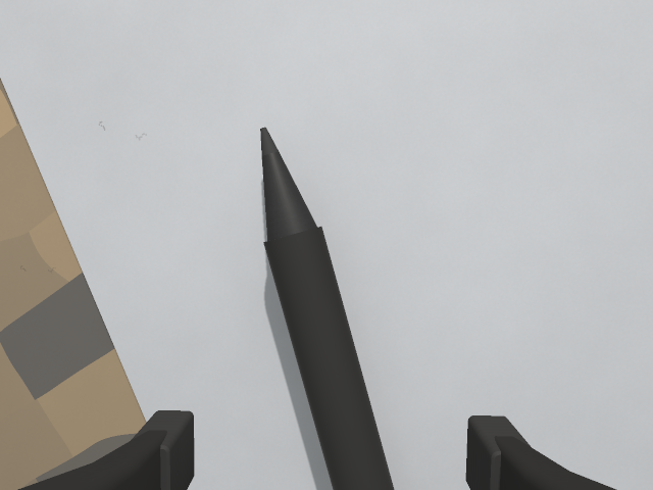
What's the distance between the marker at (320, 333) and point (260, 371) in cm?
3.4 centimetres.
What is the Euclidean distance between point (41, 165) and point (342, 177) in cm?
10.2 centimetres.
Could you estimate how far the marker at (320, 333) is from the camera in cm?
13.5 centimetres.
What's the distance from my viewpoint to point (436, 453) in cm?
15.5 centimetres.
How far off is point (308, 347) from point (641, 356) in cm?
10.8 centimetres.
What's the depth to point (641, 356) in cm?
14.8 centimetres.
